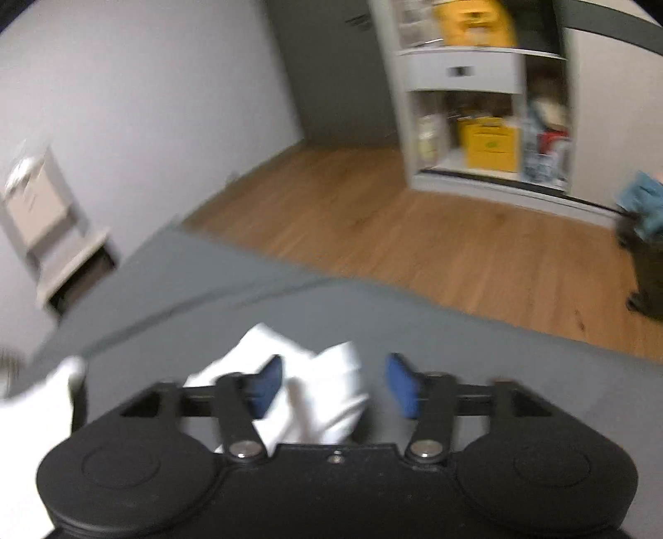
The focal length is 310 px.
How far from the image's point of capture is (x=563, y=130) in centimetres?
111.6

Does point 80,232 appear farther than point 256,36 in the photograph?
No

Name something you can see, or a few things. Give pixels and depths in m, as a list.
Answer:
- shelf (480, 56): 1.057 m
- yellow boxes (493, 144): 1.201 m
- plain grey bed (414, 331): 0.266 m
- small dark label (458, 71): 1.175 m

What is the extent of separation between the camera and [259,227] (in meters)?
1.456

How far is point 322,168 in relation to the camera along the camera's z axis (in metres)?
1.891

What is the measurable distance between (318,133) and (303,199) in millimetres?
1100

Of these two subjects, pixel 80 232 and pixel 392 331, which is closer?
pixel 392 331

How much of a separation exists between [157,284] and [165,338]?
0.126 meters

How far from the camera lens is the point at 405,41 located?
3.945ft

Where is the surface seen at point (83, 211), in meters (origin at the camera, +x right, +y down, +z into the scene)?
(-1.363, -0.426, 1.191)

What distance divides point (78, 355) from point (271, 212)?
1.317 m

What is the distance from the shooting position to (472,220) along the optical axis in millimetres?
1132

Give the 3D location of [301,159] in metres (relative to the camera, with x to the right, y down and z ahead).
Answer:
(-0.280, -0.986, 2.155)

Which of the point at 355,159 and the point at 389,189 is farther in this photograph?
the point at 355,159

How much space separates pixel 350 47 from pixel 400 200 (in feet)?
4.414

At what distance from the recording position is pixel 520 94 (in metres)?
1.137

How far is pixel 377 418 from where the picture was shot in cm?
21.6

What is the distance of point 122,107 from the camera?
1.191m
